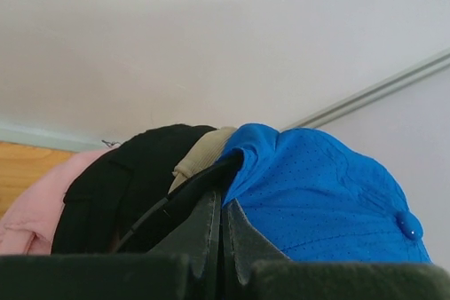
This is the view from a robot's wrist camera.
<question>Say whether the blue cap at (319, 199) is less than 2.1 cm from the pincer tips. (Y/N)</question>
<answer>N</answer>
